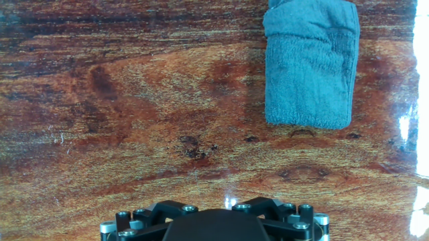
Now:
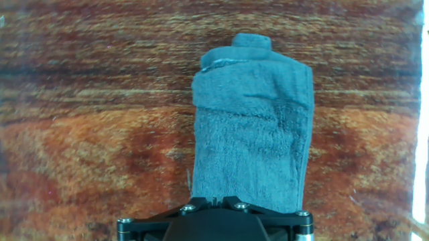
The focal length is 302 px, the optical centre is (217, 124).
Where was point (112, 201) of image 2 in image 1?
[199, 119]
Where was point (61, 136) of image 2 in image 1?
[158, 69]
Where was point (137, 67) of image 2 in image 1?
[215, 12]
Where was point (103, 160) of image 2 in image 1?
[191, 86]
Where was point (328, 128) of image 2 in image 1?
[367, 56]
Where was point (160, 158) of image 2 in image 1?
[235, 84]
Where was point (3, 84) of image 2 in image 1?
[111, 28]
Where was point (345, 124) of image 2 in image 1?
[379, 52]
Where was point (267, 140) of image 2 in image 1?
[325, 58]
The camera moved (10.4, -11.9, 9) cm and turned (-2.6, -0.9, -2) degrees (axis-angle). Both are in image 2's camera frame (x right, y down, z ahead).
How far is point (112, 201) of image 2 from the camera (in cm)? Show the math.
Match in image 1: (199, 119)
Lens distortion: small
Corrected for the turn = (199, 119) rotated by (2.6, 0.9, 2) degrees = (204, 105)
Disparity in y = 105 - 201 = -96 px
Pixels from centre = 105 - 124 = -19 px
Depth = (focal length · move down - pixels from centre · move ahead) / disparity = (302 · (-11.9) - (-19) · 9) / (-96) = (-3593.8 - (-171)) / (-96) = -3422.8 / (-96) = 35.7 cm
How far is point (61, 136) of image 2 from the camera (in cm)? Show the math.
Match in image 1: (158, 69)
Lens distortion: small
Corrected for the turn = (158, 69) rotated by (2.6, 0.9, 2) degrees = (165, 53)
Disparity in x = 165 - 61 = 104 px
Pixels from centre = 165 - 217 = -52 px
Depth = (focal length · move right - pixels from centre · move ahead) / disparity = (302 · 10.4 - (-52) · 9) / 104 = (3140.8 - (-468)) / 104 = 3608.8 / 104 = 34.7 cm
